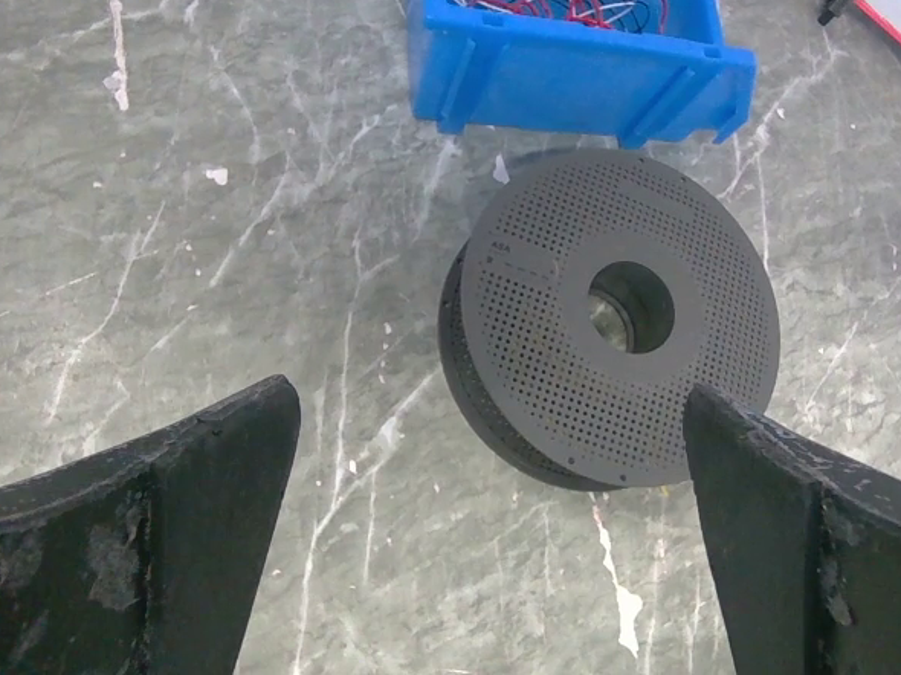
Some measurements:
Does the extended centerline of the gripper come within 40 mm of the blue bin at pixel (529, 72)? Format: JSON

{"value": false}

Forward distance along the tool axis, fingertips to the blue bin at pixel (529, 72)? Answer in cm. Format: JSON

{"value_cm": 28.2}

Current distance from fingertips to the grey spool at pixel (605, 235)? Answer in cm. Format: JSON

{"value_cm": 24.8}

